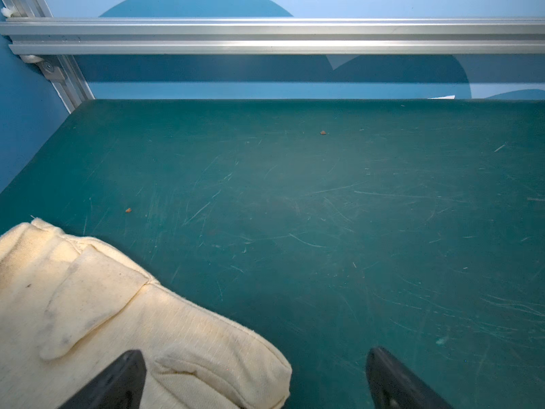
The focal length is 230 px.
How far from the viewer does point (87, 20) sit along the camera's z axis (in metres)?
0.294

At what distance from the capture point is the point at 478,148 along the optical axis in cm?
29.6

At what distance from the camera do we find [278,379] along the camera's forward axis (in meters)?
0.131

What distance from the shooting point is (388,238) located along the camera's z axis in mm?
207

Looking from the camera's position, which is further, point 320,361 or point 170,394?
point 320,361

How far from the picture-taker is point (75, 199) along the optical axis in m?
0.223

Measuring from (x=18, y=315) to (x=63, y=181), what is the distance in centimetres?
14.9

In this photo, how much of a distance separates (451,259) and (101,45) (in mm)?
452

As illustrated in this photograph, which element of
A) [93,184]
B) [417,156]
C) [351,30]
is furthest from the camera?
[351,30]

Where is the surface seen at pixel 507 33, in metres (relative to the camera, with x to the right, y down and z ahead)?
(0.293, -0.200, 0.324)

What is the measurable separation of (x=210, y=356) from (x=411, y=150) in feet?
0.970

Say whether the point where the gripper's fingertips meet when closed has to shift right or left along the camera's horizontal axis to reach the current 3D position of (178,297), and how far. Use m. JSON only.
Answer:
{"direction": "left", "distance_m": 0.063}

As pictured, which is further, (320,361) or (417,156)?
(417,156)

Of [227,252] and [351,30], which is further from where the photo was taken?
[351,30]

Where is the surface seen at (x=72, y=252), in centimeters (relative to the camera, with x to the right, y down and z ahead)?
(-16.4, 3.7, 17.4)

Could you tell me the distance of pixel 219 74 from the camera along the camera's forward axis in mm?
365

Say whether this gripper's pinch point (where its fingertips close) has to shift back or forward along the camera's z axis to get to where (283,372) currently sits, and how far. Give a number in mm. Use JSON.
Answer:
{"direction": "forward", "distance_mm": 42}

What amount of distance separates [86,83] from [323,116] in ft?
1.226

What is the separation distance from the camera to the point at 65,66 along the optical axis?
325 mm

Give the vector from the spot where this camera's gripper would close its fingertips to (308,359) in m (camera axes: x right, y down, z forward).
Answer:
(0.029, 0.036, 0.051)

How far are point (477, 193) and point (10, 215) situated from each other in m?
0.467

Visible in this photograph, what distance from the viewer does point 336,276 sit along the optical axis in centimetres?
18.1

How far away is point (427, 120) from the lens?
33.2 centimetres

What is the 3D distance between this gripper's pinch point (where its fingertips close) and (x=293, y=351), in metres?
0.065

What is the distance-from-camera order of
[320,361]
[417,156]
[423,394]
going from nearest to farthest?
1. [423,394]
2. [320,361]
3. [417,156]

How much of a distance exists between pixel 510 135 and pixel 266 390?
39.8 cm

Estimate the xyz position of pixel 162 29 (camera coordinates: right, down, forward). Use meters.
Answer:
(-0.141, -0.209, 0.298)
